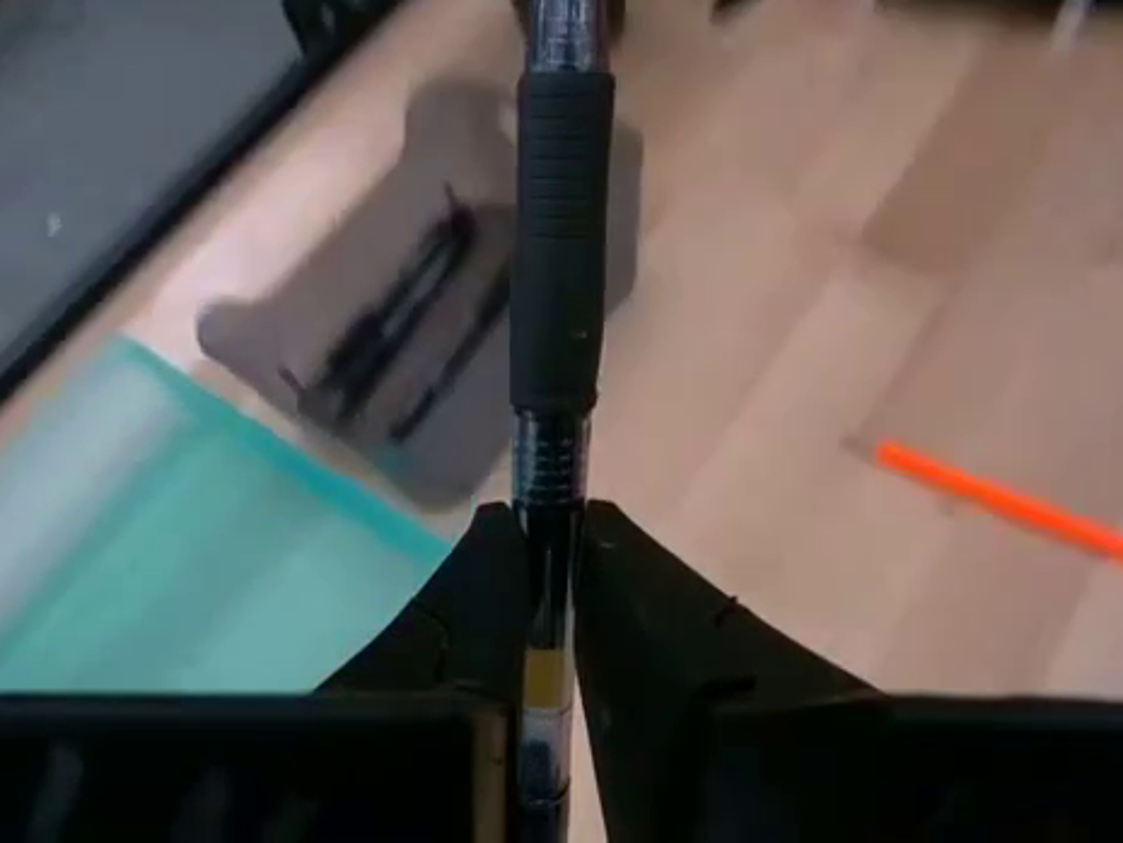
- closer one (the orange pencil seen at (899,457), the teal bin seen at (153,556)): orange pencil
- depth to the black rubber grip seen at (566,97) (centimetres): 8.2
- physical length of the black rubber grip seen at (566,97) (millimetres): 37
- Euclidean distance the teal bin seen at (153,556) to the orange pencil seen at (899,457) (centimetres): 35.7
